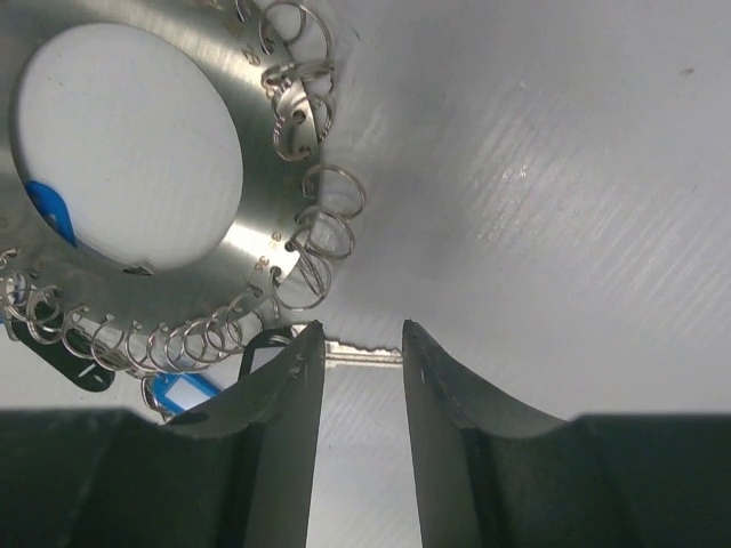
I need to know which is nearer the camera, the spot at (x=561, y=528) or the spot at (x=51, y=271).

The spot at (x=561, y=528)

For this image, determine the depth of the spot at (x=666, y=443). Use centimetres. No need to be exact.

3 centimetres

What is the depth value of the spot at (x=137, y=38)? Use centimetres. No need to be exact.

14 centimetres

